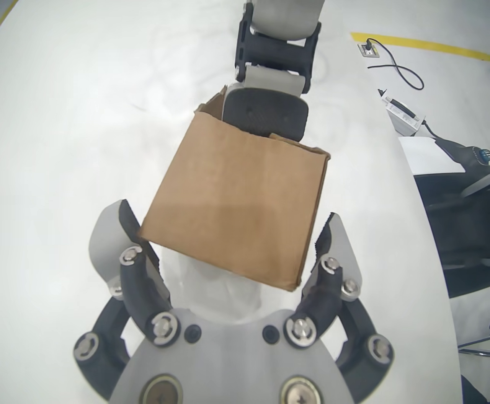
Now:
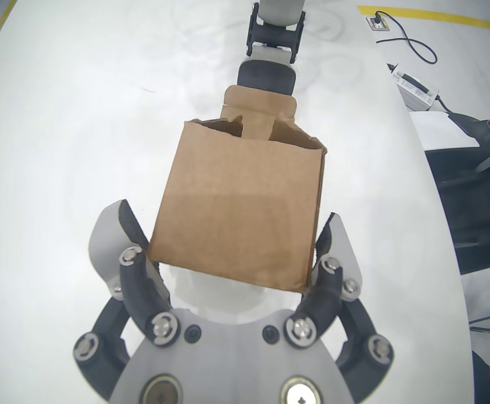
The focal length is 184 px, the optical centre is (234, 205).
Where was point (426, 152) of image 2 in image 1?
[415, 176]
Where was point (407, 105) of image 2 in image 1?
[397, 130]
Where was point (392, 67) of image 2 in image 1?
[382, 92]
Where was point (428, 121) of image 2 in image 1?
[416, 147]
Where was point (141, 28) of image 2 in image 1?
[138, 45]
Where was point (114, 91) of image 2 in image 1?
[105, 107]
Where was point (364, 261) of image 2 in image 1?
hidden
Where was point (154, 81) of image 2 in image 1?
[148, 99]
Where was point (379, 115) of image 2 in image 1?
[372, 144]
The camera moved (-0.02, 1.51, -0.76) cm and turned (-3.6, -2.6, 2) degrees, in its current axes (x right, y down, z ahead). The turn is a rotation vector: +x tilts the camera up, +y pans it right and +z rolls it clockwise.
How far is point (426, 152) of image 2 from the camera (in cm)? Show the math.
Same point in image 1: (415, 176)
Lens distortion: too large to triangulate
Estimated depth ≈ 44.2 cm
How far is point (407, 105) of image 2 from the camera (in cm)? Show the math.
Same point in image 1: (397, 130)
Lens distortion: too large to triangulate
Estimated depth ≈ 85.6 cm
